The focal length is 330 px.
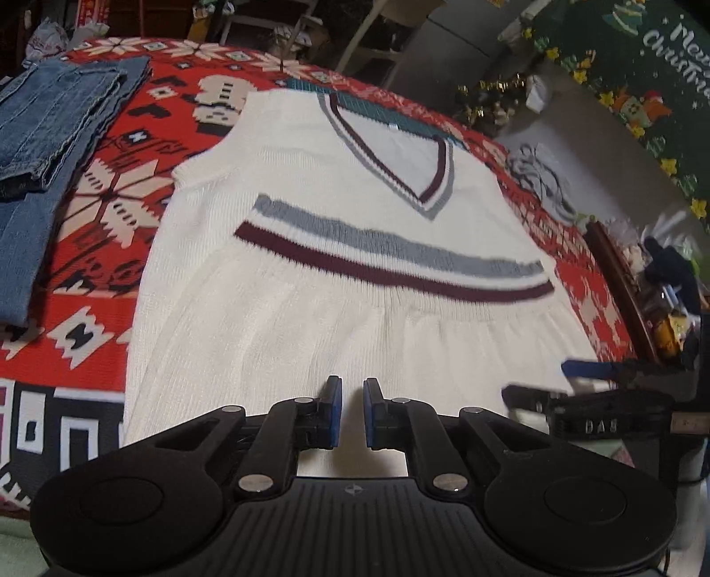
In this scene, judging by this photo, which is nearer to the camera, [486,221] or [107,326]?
[107,326]

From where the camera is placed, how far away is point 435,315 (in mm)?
223

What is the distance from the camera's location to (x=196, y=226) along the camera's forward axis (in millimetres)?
175

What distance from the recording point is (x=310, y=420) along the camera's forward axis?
103mm

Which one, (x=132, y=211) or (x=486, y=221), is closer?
(x=132, y=211)

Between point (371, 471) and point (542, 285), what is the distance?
28.3 cm

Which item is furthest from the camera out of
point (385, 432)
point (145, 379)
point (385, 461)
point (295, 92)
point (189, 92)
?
point (295, 92)

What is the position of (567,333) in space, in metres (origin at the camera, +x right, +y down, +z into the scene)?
(0.229, 0.026, 0.301)

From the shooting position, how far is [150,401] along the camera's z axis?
12.1 centimetres

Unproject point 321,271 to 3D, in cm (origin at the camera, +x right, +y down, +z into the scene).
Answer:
(-2.0, -2.3, 19.8)

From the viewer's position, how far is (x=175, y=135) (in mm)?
216

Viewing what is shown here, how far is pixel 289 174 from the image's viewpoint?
23.4 centimetres

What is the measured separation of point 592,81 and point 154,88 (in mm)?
1467

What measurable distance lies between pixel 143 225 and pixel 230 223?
5.7cm

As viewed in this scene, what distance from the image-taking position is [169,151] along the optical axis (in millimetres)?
205

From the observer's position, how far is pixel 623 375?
0.21 meters

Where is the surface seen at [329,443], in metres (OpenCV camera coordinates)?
(-0.008, 0.045, 0.103)

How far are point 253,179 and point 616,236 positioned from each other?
1019 millimetres

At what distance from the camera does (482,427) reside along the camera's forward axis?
0.271ft

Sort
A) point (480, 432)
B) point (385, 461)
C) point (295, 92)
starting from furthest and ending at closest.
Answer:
1. point (295, 92)
2. point (385, 461)
3. point (480, 432)

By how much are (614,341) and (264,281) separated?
1.721 feet

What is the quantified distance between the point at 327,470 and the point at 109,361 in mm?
119

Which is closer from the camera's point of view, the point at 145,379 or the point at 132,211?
the point at 145,379
